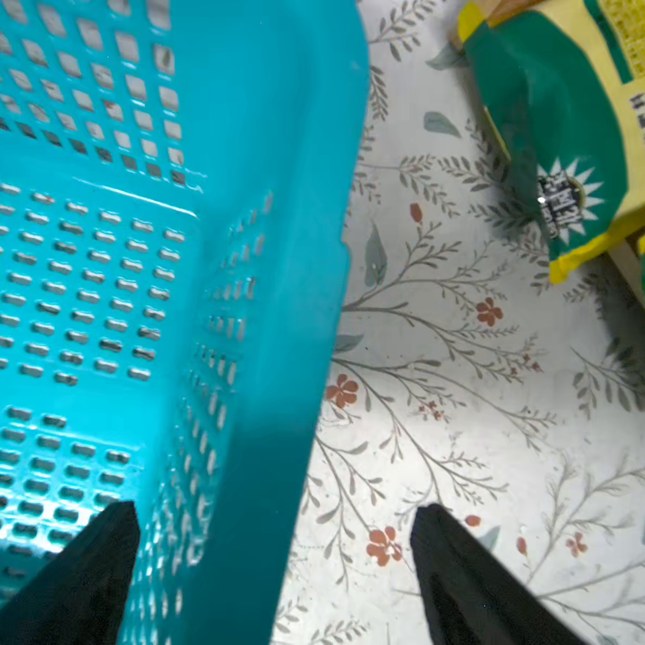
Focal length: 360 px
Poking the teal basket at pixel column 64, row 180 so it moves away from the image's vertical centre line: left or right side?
right
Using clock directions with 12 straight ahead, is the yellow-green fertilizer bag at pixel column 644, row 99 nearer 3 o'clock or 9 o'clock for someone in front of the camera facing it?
9 o'clock
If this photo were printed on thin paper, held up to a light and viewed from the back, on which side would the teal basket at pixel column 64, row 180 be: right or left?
right
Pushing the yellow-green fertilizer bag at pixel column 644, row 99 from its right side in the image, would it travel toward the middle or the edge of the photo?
the middle
